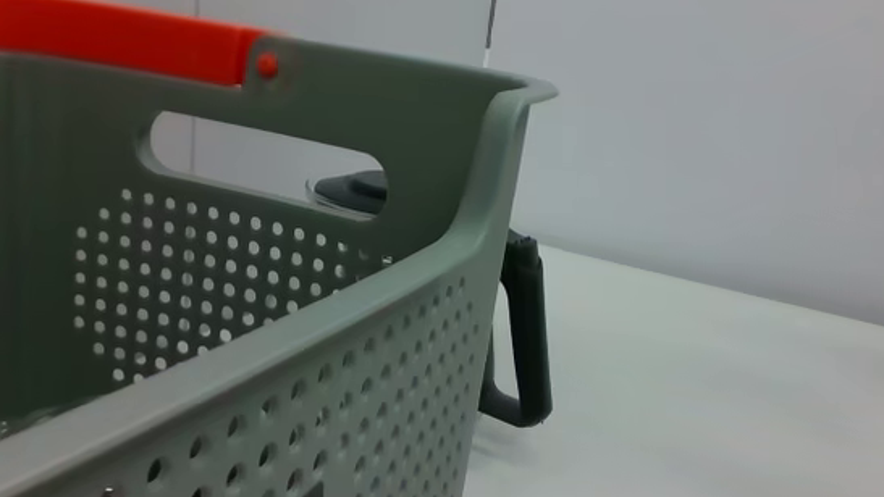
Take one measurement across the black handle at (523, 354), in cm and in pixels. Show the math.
Physical size: about 8.4 cm
Endpoints: (512, 424), (539, 255)
Size in pixels = sqrt((539 - 512)^2 + (424 - 255)^2) = 171 px
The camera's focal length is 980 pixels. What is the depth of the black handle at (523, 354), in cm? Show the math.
Distance = focal length * physical size / size in pixels = 980 * 8.4 / 171 = 48.1 cm
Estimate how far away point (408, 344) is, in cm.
24.5
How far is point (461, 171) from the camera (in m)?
0.345
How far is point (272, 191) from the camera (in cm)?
61.2
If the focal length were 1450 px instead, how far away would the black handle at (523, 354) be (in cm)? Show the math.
Distance = focal length * physical size / size in pixels = 1450 * 8.4 / 171 = 71.2 cm
